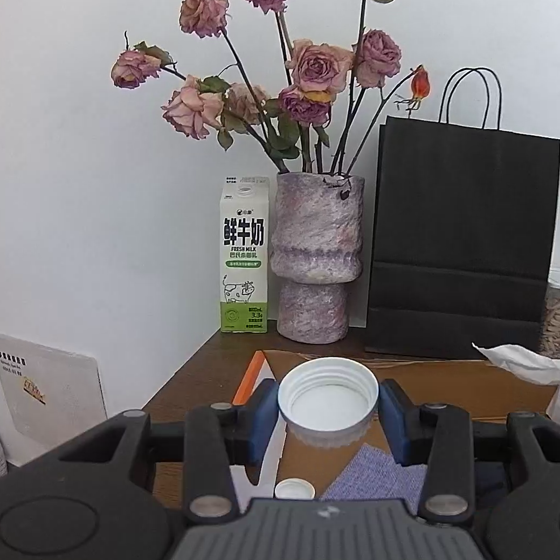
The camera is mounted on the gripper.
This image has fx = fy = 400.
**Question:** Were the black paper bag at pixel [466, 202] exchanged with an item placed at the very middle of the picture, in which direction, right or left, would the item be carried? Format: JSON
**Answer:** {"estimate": "right"}

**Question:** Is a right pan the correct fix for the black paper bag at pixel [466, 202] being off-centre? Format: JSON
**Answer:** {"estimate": "yes"}

